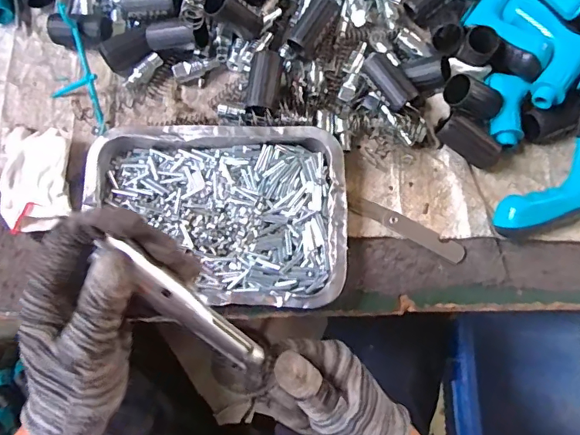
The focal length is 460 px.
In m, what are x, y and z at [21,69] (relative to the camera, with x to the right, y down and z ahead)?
(-0.314, -0.173, 0.541)

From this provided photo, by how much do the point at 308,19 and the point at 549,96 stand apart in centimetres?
26.2

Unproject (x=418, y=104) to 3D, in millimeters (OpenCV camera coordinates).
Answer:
(143, -126, 517)

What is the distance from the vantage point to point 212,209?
1.581 feet

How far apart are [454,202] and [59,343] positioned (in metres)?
0.395

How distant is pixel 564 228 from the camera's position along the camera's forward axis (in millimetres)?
485

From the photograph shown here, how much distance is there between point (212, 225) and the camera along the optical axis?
479mm

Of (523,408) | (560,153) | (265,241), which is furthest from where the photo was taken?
(523,408)

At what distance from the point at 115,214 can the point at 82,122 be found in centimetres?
31.3

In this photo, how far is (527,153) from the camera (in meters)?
0.511

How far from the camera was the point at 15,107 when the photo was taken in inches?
20.62

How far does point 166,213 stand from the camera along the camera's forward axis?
48.1cm

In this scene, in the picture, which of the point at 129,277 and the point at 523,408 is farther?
the point at 523,408

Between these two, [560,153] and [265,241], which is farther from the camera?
[560,153]

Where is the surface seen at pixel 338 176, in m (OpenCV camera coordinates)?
(0.050, -0.042, 0.472)

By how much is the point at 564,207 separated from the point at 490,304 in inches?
4.81

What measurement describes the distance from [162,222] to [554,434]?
67.7 cm

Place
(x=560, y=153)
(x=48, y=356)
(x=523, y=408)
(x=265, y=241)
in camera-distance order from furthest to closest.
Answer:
1. (x=523, y=408)
2. (x=560, y=153)
3. (x=265, y=241)
4. (x=48, y=356)

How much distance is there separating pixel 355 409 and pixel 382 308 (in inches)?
6.43

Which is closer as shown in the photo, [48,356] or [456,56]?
[48,356]

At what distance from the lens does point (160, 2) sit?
500mm

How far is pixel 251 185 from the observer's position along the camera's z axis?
19.09 inches

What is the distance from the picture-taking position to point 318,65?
52.3 cm
